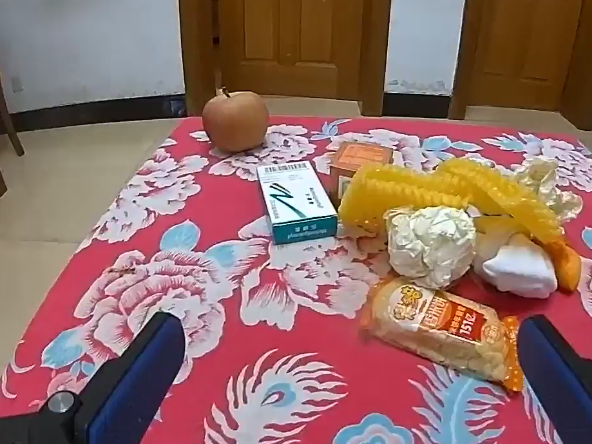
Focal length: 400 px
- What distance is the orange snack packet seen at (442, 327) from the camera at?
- 0.207 metres.
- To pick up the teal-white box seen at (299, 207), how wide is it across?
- 0.050 metres.
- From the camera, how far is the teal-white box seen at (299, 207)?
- 0.296 metres.
